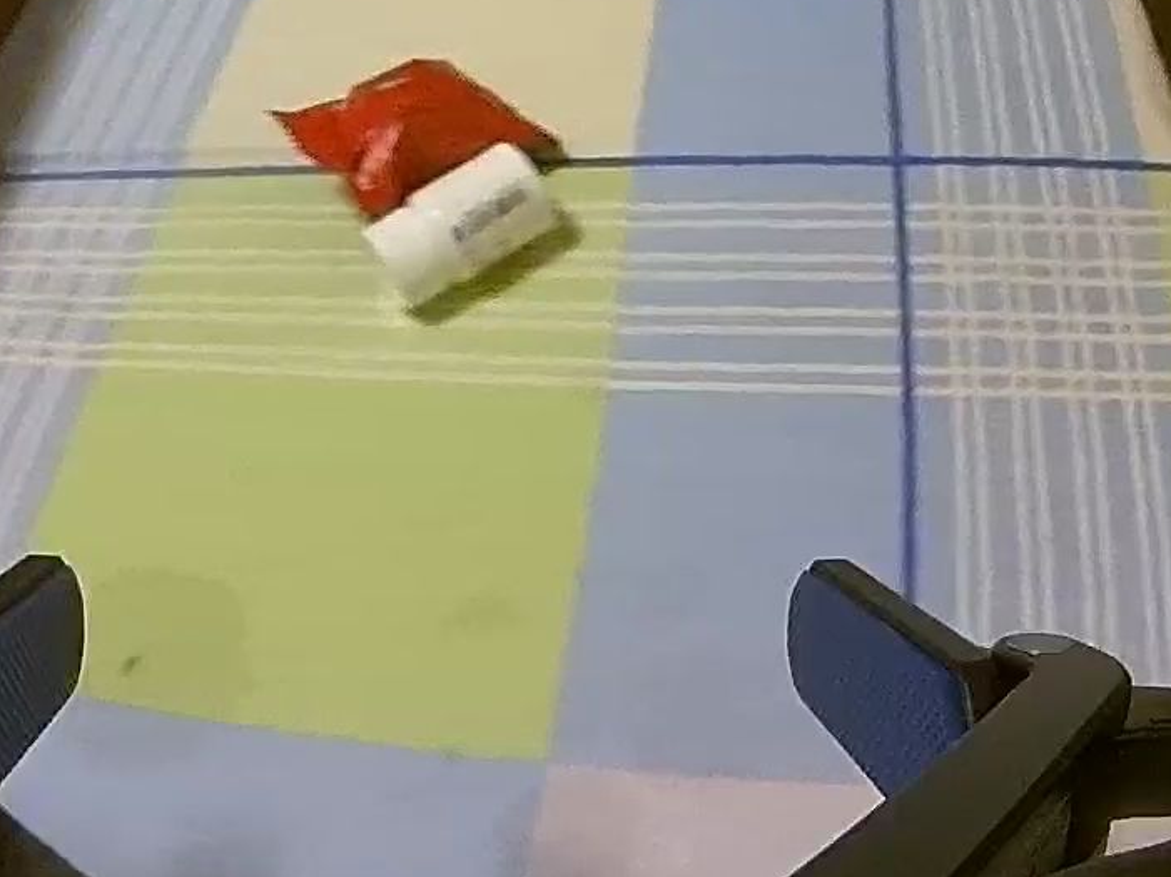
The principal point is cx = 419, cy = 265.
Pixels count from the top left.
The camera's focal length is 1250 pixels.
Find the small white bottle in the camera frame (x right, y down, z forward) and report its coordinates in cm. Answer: (1.0, -1.2, 32.7)
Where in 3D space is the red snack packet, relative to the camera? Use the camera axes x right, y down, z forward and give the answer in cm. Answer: (-0.3, -4.1, 34.5)
